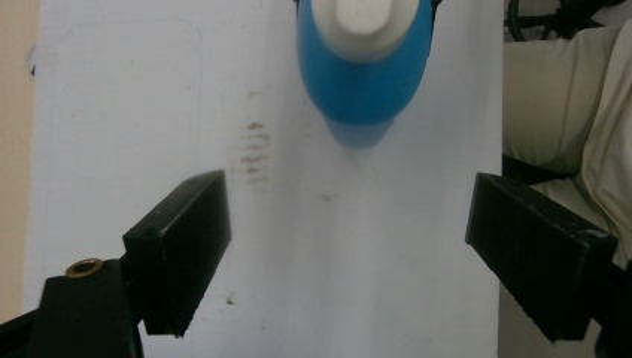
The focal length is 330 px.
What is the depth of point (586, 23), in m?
0.841
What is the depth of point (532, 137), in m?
0.436
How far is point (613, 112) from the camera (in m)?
0.378
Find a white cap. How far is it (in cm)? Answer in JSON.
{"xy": [362, 26], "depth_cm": 9.1}
